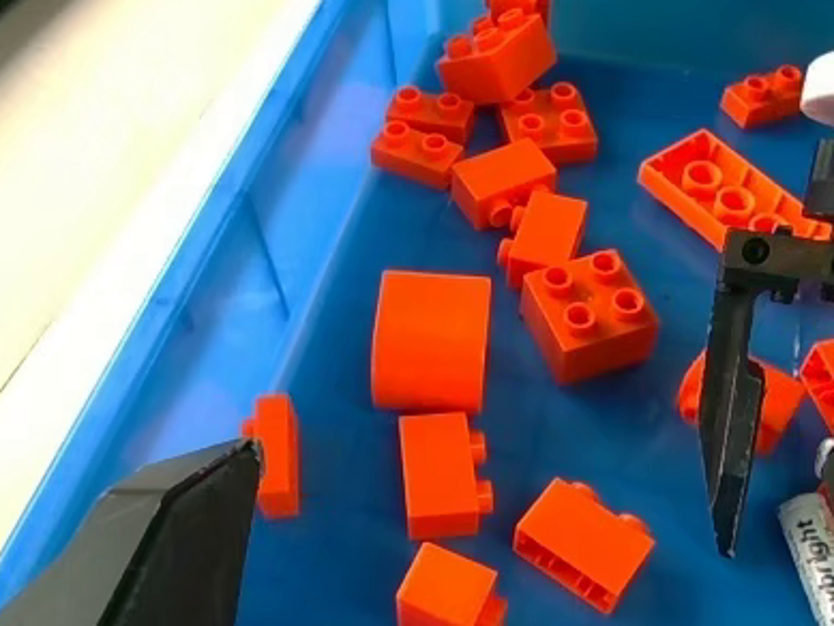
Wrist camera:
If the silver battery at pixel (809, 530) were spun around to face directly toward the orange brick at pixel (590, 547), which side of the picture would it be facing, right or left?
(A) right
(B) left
B
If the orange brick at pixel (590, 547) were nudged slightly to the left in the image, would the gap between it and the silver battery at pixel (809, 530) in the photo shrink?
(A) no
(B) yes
A
